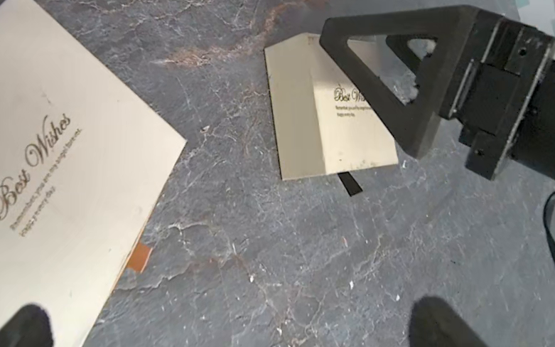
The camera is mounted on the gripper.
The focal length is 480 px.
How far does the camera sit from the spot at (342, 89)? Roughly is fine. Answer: about 299 mm
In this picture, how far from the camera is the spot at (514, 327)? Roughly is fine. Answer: about 507 mm
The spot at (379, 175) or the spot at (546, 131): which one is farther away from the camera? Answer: the spot at (379, 175)
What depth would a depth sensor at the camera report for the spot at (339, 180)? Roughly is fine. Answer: about 345 mm
